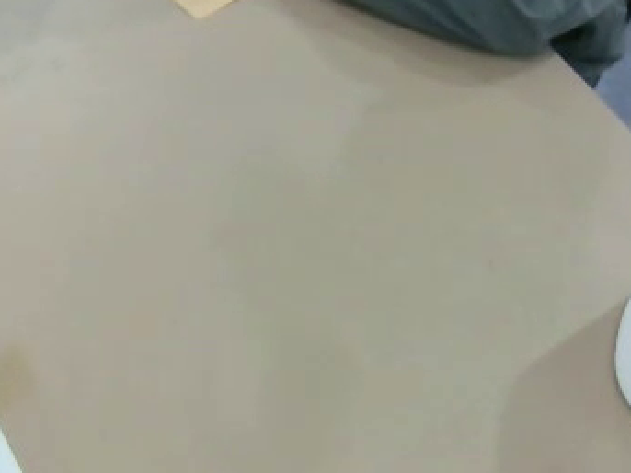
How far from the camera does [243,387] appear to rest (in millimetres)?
471

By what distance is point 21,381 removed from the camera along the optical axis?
0.472 m

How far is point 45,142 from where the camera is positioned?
0.570 m

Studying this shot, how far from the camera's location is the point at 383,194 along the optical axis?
1.781 feet

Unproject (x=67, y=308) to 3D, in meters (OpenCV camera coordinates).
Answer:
(-0.195, 0.052, 0.498)

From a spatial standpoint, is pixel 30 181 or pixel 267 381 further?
pixel 30 181

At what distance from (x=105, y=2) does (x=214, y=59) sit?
6.00 inches

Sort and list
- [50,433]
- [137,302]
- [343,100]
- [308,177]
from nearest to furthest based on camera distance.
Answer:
1. [50,433]
2. [137,302]
3. [308,177]
4. [343,100]

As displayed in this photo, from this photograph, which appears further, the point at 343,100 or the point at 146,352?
the point at 343,100

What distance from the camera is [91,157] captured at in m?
0.561

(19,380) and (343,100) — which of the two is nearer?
(19,380)

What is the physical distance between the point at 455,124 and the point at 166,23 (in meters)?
0.297

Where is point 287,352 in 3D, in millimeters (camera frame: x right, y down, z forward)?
(-20, 84, 482)

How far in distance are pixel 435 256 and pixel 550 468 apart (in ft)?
0.606

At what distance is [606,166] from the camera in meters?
0.560

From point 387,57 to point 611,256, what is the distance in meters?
0.270

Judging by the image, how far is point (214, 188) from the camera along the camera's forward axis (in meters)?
0.545

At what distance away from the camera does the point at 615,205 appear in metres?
0.542

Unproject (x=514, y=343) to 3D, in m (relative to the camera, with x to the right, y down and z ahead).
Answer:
(0.150, 0.079, 0.486)

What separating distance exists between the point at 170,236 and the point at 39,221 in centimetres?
11.8

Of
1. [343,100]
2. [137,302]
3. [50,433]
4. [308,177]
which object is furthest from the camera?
[343,100]

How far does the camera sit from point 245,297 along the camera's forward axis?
502 mm

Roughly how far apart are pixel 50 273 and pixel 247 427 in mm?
205
